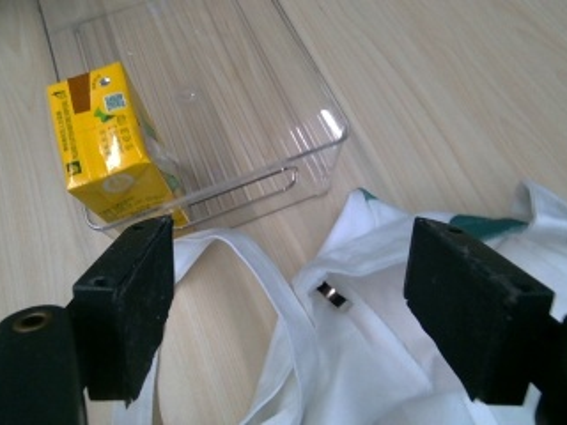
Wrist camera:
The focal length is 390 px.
Report the depth value at point (241, 222). Use inches.

Roughly 11.1 inches from the viewpoint.

If I'm looking through this camera, how far away is point (153, 374), in inches?

Point (153, 374) sits about 9.5 inches away.

From where this photo was taken, how far away is point (365, 271), in inches?

I'd estimate 8.0 inches.

Determine the distance from point (222, 142) to point (41, 234). Use inches.

About 6.1 inches apart.

Depth check: which is nearer the camera, point (41, 234) or point (201, 107)?

Point (41, 234) is nearer.

Estimate how far from the lens point (222, 142) is. Use inches.

The depth is 12.0 inches.

How far is point (546, 146) from where the picture was taken, in inches?

It's 12.1 inches away.

